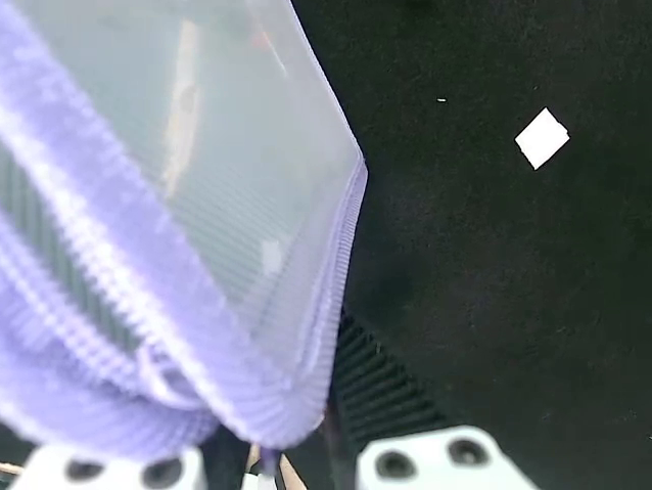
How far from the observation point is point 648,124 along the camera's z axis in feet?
0.821

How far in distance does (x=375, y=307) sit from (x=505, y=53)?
6.02 inches

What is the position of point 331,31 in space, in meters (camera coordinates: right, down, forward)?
(0.003, -0.109, 0.235)

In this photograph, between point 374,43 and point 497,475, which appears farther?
point 374,43

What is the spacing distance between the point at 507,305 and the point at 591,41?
0.148m

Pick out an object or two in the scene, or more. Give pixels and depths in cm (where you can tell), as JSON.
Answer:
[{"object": "pouch", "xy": [204, 204]}, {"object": "small white scrap", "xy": [541, 137], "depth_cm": 25.2}]

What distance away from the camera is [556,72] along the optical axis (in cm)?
24.4

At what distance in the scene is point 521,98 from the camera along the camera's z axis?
24.7cm

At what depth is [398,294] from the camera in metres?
0.270

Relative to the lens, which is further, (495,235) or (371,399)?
(495,235)

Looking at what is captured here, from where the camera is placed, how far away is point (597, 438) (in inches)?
11.66

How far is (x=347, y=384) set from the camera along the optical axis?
0.295 ft

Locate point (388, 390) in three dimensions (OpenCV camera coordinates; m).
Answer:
(0.012, 0.027, 0.087)

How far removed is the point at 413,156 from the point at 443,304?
0.289 feet

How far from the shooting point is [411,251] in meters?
0.265

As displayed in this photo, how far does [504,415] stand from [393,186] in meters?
0.159

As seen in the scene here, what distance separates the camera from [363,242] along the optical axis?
0.863 feet
